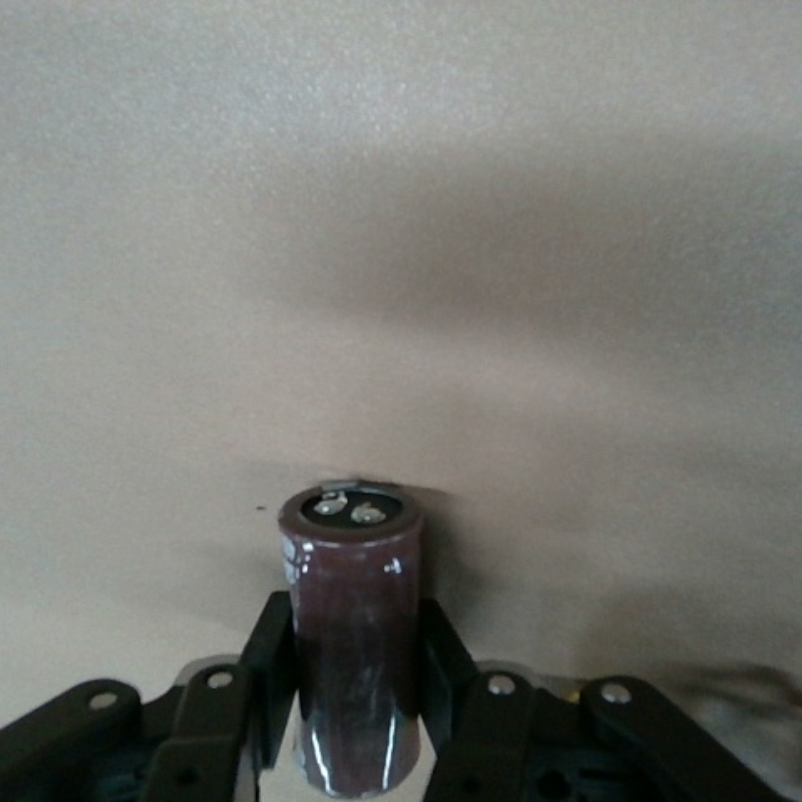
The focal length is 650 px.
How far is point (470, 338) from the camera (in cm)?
13.3
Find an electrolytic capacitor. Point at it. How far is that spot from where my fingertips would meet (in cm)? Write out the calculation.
Where the fingertips would meet: at (357, 653), depth ≈ 16.4 cm
Electrolytic capacitor: at (351, 652), depth ≈ 12.8 cm
Ahead = object depth − fingertip depth = 12.8 − 16.4 = -3.6 cm
Right of the fingertips ≈ 0.1 cm
Down from the fingertips ≈ -1.4 cm
Straight-line distance = √(ahead² + right² + down²) = √((-3.6)² + 0.1² + (-1.4)²) = 3.9 cm
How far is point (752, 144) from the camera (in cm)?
11.3
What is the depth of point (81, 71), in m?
0.129
